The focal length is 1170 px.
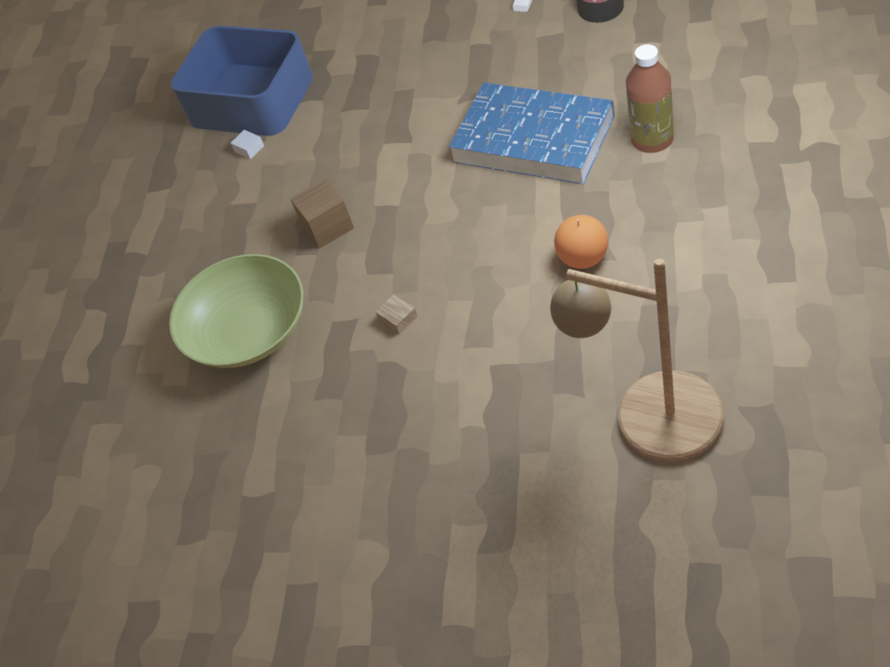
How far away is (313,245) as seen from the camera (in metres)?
1.723

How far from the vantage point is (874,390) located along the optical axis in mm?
1402

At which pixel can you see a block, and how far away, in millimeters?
[247,144], 1855 millimeters

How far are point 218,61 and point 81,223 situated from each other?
376 millimetres

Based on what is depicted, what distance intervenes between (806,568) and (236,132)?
3.703ft

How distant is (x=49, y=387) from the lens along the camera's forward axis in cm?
165.8

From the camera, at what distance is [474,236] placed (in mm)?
1672

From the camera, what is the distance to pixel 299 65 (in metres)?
1.899

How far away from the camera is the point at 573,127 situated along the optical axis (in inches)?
67.57

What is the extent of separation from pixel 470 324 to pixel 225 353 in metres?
0.346

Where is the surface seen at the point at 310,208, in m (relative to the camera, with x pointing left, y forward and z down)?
(0.194, 1.685, -0.180)

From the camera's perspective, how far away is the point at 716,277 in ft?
5.073

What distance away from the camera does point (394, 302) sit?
160.2cm

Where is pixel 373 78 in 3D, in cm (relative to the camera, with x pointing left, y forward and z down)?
(11.8, 192.1, -41.9)

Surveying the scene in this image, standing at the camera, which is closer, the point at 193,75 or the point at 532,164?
the point at 532,164

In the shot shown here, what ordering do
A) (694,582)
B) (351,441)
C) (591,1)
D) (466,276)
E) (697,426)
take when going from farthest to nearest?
(591,1) > (466,276) > (351,441) > (697,426) > (694,582)

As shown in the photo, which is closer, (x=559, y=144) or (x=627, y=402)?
(x=627, y=402)

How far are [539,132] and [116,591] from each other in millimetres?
870
